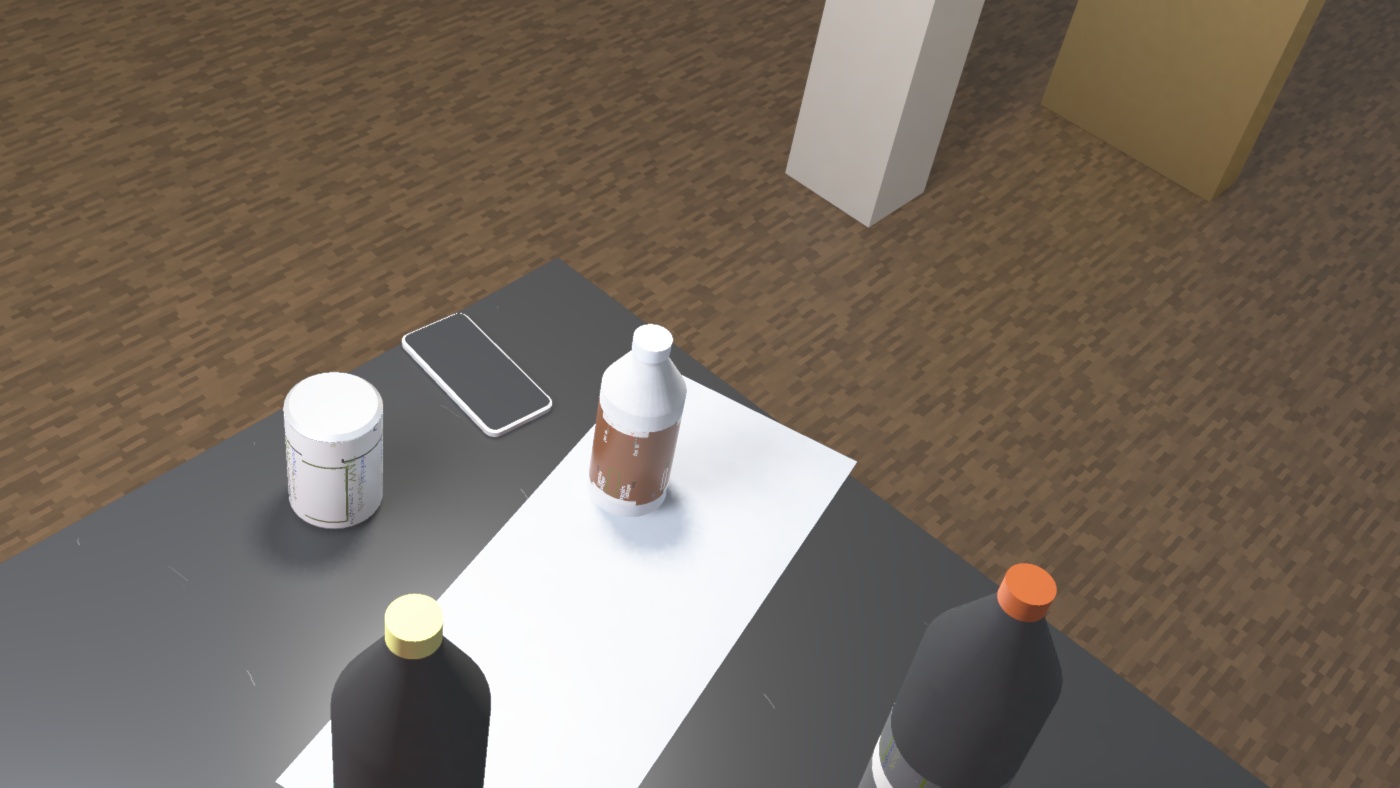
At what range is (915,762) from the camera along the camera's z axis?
0.94 m

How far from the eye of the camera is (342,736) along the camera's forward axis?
813mm

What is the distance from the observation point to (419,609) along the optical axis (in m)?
0.79

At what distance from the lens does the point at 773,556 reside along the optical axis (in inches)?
49.38

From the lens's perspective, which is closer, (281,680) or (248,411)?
(281,680)

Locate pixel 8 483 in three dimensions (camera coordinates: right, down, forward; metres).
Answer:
(-0.895, 0.116, 1.952)

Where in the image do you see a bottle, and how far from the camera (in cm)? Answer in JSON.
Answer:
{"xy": [637, 427], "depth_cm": 118.5}

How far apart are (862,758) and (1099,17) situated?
2.03 m

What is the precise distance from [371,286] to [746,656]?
1.31m

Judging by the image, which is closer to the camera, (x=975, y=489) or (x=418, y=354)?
(x=418, y=354)

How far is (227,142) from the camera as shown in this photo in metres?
2.51

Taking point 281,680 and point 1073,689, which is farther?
point 1073,689

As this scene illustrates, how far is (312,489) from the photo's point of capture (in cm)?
117.0

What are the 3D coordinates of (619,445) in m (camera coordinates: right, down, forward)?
(-0.064, 0.041, 1.204)

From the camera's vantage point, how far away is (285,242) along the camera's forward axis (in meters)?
2.36

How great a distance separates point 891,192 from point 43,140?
4.603 ft

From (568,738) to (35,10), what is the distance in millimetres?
2145

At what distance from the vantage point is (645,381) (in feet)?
3.84
